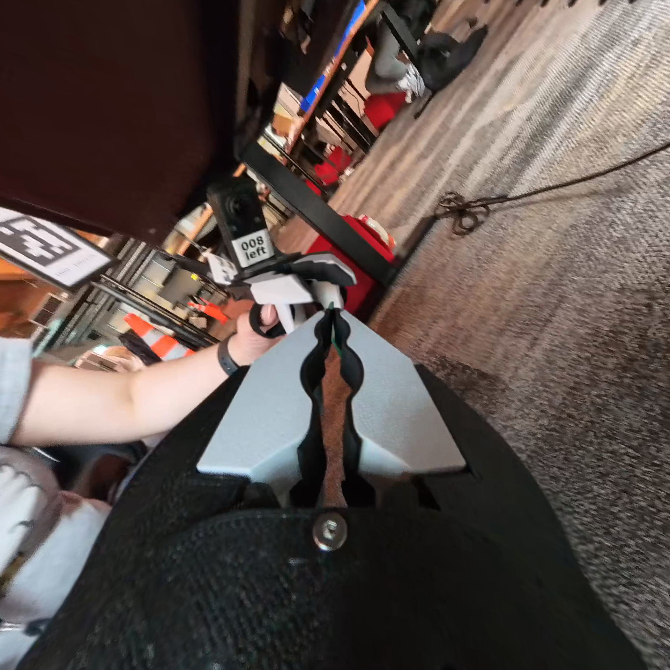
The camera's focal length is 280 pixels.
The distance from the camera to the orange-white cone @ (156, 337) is 131.9 centimeters.
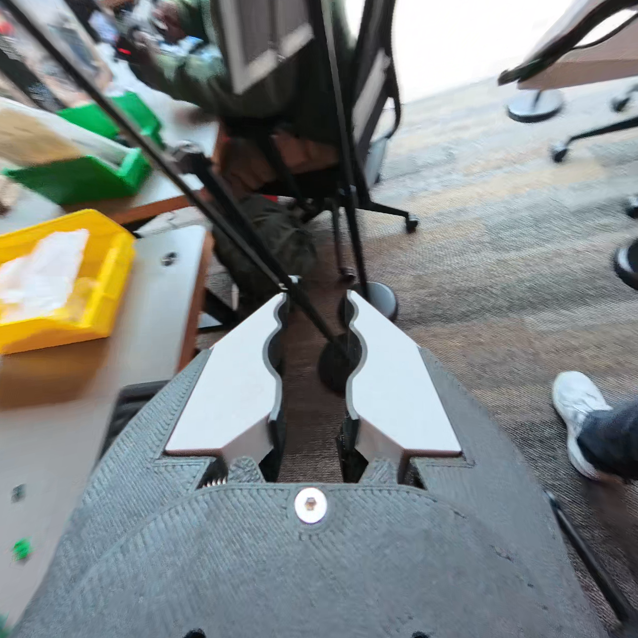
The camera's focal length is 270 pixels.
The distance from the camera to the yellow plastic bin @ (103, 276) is 45.8 centimeters.
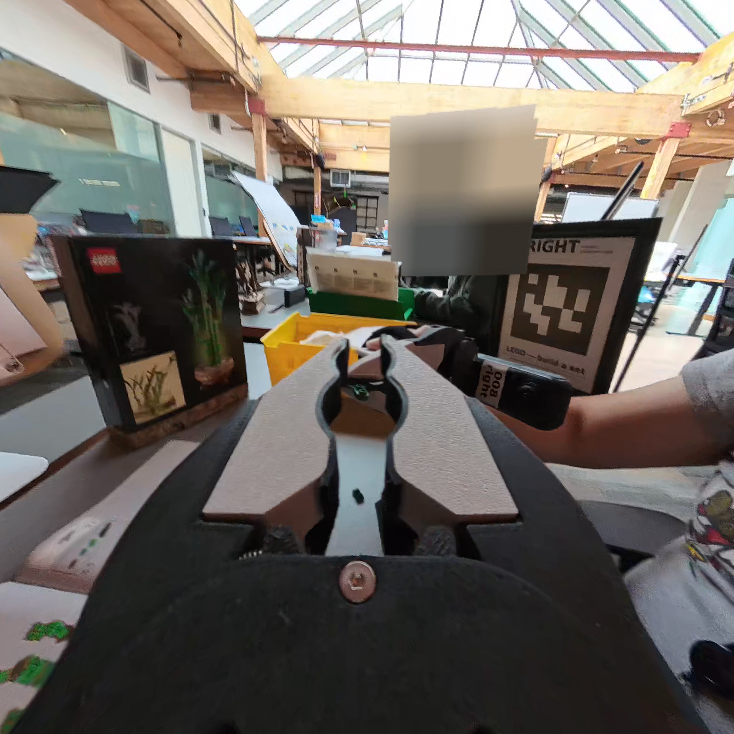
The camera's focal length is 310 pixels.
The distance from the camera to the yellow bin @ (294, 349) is 53.1 centimeters.
